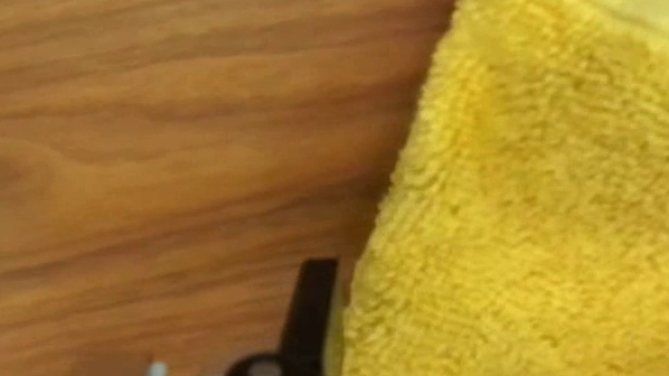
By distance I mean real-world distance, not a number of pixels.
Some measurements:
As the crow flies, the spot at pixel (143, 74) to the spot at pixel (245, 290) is 5.7 cm.
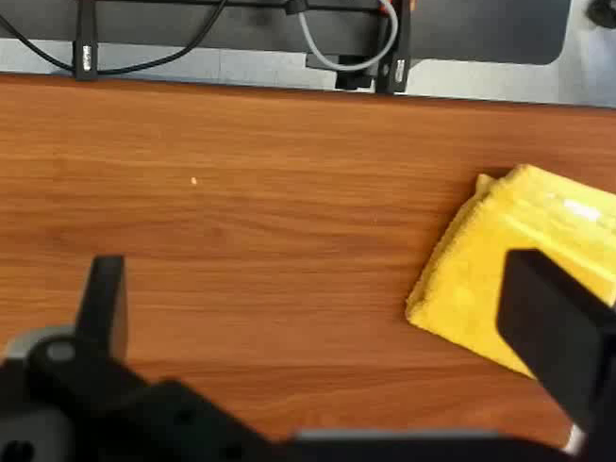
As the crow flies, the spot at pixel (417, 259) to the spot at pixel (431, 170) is 8.7 cm.
